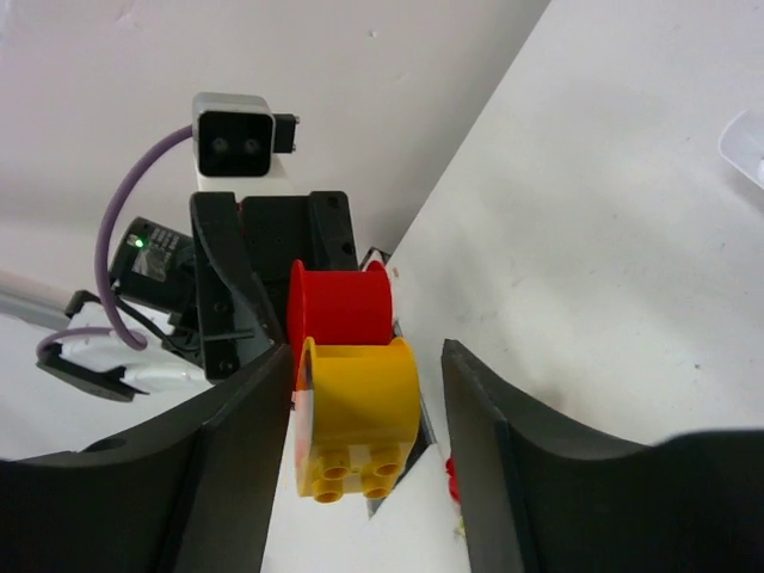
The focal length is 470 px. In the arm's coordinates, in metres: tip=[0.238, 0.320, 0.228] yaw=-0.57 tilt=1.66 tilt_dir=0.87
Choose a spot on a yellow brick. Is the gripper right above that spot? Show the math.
Yellow brick: pixel (355, 413)
Going straight down, the gripper lands at: (735, 504)
Error right in the image ≈ -0.006 m
Error up in the image ≈ -0.020 m (as if seen from straight overhead; perspective puts the point's pixel above the landing spot)
Image right, in the arm's axes = (cos(yaw), sin(yaw)) = (cos(-0.57), sin(-0.57)) = (0.842, -0.540)
Image up, in the arm's axes = (-sin(yaw), cos(yaw)) = (0.540, 0.842)
Move = error right × image right + error up × image up = -0.006 × (0.842, -0.540) + (-0.020) × (0.540, 0.842) = (-0.016, -0.014) m
New position = tip + move = (0.238, 0.320) + (-0.016, -0.014) = (0.222, 0.306) m
Distance to move = √((-0.016)² + (-0.014)²) = 0.021 m
Lined up (within 0.02 m)? 0.021 ≥ 0.02, so no
